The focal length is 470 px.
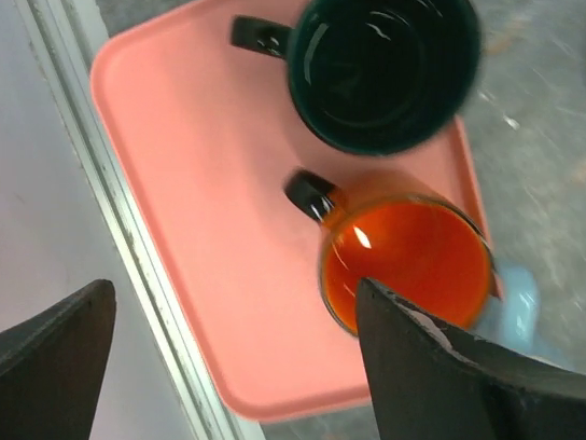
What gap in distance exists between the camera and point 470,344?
3.78 inches

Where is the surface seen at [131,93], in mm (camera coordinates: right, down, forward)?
(-111, -87, 311)

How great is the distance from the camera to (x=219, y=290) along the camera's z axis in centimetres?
34.9

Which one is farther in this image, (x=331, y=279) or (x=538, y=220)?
(x=538, y=220)

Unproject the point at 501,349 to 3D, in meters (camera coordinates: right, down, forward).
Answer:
(0.039, 0.025, 0.093)

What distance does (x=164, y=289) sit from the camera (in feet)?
1.205

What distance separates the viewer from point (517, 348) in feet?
0.791

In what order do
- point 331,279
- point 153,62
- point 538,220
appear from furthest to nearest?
point 538,220
point 153,62
point 331,279

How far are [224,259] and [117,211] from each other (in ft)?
0.373

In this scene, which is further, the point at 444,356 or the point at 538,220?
the point at 538,220

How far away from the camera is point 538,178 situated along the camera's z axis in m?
0.321

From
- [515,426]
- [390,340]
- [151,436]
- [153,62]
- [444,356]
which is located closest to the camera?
[515,426]

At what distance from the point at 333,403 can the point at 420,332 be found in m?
0.289

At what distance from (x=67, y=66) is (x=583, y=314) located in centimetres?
40.8

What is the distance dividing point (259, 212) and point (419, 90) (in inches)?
5.14

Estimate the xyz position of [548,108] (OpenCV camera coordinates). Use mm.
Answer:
(157, -69, 309)

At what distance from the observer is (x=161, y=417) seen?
15.54 inches

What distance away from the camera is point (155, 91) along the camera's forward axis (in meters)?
0.311

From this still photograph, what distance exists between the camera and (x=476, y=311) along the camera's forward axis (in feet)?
0.810

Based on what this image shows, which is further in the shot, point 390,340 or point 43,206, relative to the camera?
point 43,206

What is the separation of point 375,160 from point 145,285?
0.741 feet

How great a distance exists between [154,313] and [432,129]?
0.953ft

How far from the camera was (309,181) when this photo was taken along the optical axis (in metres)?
0.263
